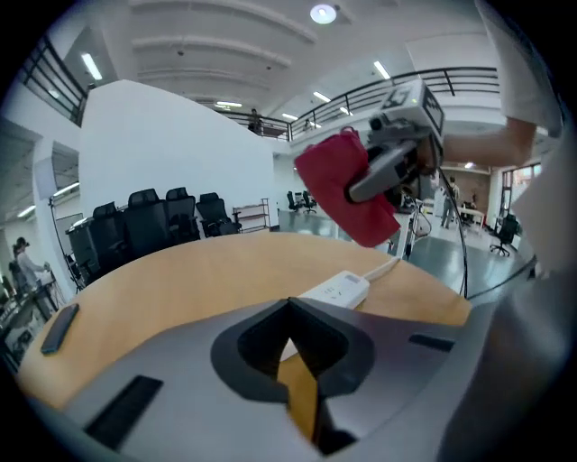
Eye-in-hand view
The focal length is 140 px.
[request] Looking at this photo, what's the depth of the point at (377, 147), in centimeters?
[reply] 15.0 cm
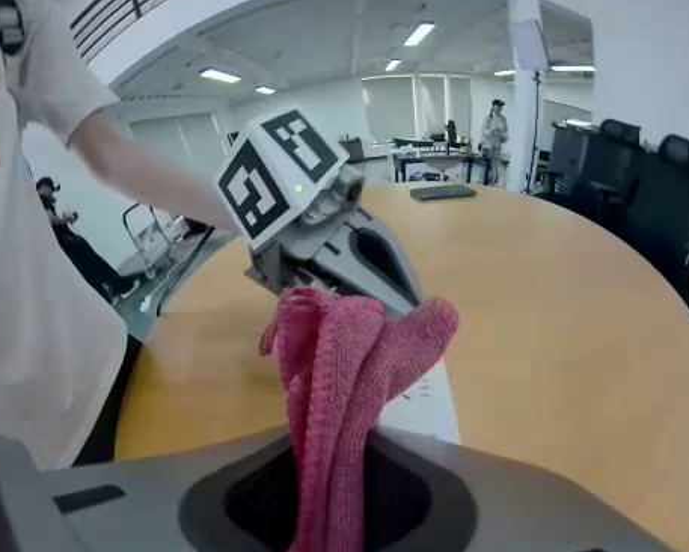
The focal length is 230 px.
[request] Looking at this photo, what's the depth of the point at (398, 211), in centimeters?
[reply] 53.5 cm
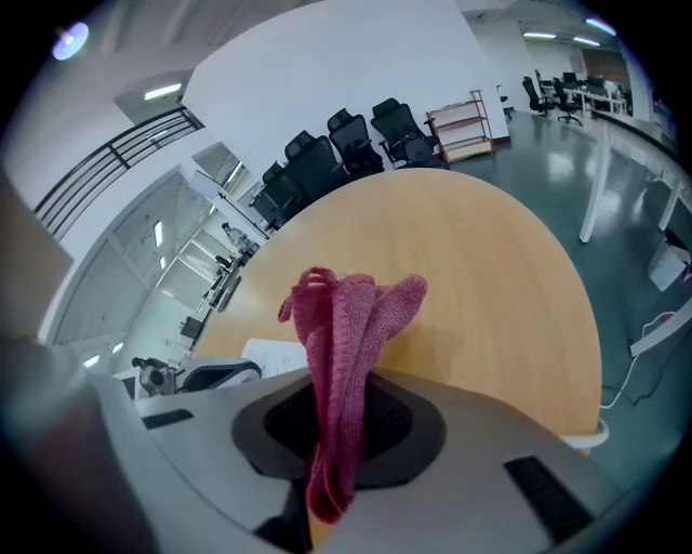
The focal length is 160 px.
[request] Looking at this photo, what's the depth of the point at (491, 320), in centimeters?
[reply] 9.5 cm
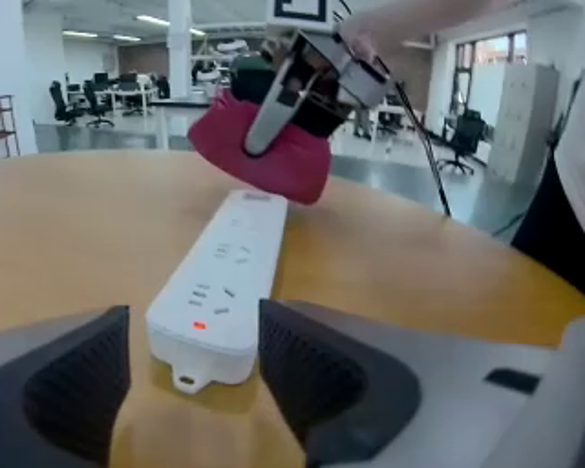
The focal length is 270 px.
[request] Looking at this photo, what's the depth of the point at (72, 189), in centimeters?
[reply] 27.6 cm
